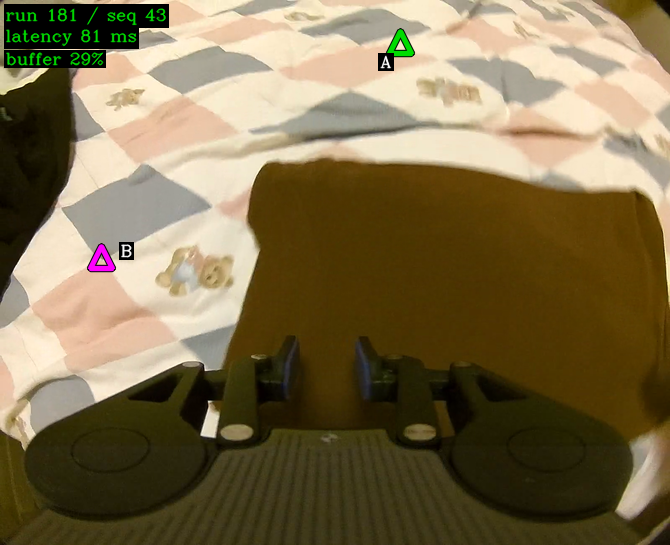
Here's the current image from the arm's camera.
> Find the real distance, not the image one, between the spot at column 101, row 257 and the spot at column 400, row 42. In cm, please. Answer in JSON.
{"result_cm": 49}
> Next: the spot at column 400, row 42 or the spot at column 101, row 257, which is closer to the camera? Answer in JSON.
{"result": "spot at column 101, row 257"}
